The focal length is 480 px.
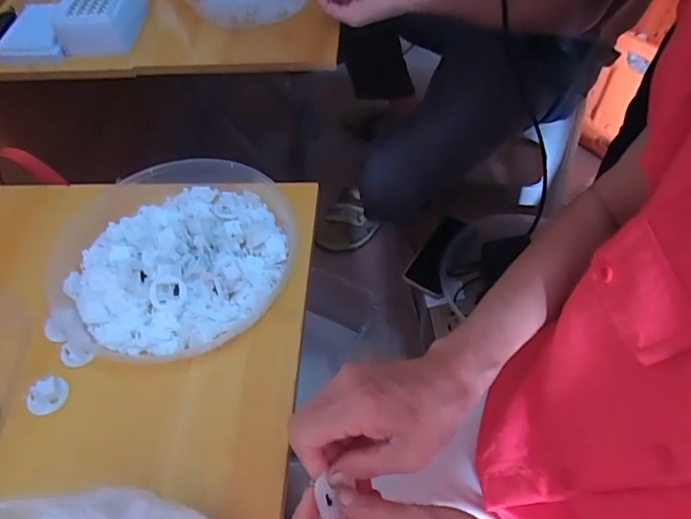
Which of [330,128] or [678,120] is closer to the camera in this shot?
[678,120]

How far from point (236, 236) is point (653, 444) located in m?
0.379

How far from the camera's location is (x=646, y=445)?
0.261 meters

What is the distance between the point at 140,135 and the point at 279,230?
1.101 meters

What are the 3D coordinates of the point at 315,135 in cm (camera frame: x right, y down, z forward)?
(-9.8, -39.7, 155.0)

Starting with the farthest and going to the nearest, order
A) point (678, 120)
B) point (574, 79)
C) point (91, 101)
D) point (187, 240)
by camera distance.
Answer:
1. point (91, 101)
2. point (574, 79)
3. point (187, 240)
4. point (678, 120)

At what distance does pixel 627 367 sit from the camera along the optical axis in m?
0.270

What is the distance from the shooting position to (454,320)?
2.671ft

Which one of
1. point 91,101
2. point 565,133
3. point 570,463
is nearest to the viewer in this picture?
point 570,463

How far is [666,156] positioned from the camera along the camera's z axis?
0.852 feet

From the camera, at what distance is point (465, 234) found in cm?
78.7

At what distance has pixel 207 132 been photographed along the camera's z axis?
1446mm

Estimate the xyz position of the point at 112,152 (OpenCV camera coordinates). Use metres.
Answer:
(-0.698, -0.321, 1.449)

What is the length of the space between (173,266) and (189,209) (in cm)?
9.1

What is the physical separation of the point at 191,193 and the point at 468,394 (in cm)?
37.7

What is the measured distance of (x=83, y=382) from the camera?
421 millimetres

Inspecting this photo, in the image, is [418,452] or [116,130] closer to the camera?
[418,452]

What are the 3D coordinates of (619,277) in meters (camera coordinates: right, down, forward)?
(0.151, 0.010, 0.268)

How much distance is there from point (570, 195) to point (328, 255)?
0.569 metres

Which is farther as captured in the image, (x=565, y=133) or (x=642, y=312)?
(x=565, y=133)

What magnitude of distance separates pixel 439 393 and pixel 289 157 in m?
1.396

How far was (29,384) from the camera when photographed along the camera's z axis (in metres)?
0.422

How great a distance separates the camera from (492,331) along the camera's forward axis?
33.0 centimetres
